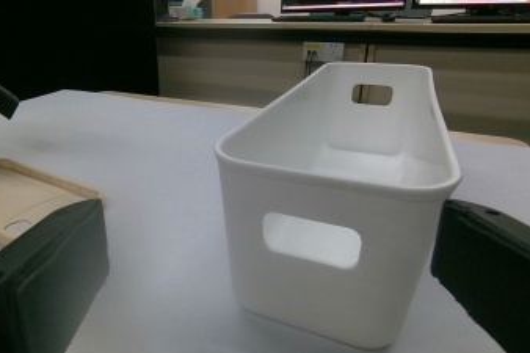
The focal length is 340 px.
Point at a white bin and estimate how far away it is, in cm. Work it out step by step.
Pixel: (322, 273)
Opposite edges: (226, 222), (450, 192)
Apparent size = √((450 - 226)² + (222 - 192)²) = 226 px
True size ≈ 9.0 cm
Distance = focal length · true size / apparent size = 340 · 9.0 / 226 = 13.5 cm
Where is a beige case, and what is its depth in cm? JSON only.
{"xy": [3, 195], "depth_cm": 31.1}
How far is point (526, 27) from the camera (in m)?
1.103
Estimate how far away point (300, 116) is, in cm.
27.5
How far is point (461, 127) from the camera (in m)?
1.392
